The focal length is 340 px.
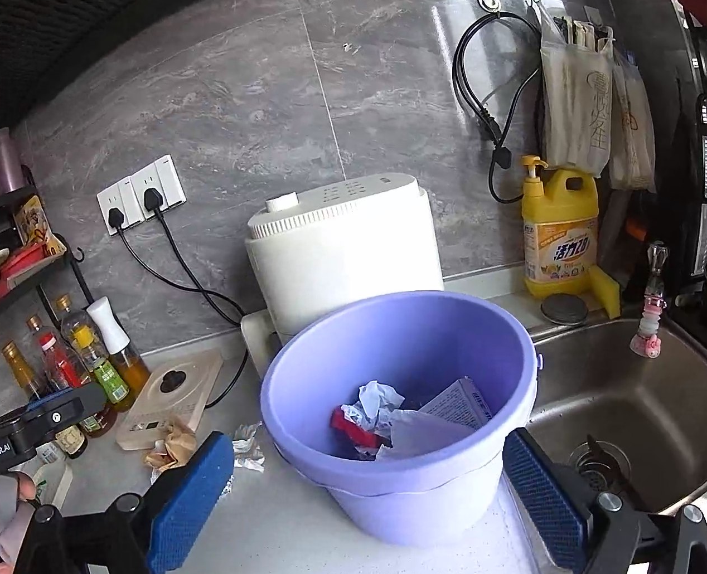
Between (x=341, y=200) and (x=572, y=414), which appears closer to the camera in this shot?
(x=341, y=200)

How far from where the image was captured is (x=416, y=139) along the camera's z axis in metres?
0.493

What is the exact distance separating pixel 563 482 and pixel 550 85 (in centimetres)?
55.3

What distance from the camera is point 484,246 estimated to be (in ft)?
1.850

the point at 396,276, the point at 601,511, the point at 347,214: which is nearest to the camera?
the point at 601,511

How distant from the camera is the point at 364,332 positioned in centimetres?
31.9

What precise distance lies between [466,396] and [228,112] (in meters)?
0.507

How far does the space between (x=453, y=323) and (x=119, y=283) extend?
1.996 feet

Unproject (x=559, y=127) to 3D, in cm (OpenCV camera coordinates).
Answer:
(30.8, -25.8, 41.7)

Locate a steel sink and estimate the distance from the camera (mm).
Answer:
[646, 414], 392 mm

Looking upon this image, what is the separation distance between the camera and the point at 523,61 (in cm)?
42.7

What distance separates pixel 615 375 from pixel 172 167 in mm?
829

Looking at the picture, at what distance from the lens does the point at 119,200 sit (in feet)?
1.612

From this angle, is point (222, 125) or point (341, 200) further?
point (222, 125)

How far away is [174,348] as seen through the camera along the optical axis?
61.7 centimetres

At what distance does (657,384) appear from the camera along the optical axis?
0.389 metres

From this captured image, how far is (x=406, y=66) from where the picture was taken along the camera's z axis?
44.4 cm

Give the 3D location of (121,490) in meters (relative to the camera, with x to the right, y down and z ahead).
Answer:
(-0.350, 0.282, 0.351)

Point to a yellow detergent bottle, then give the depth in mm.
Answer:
[560,230], 466 mm
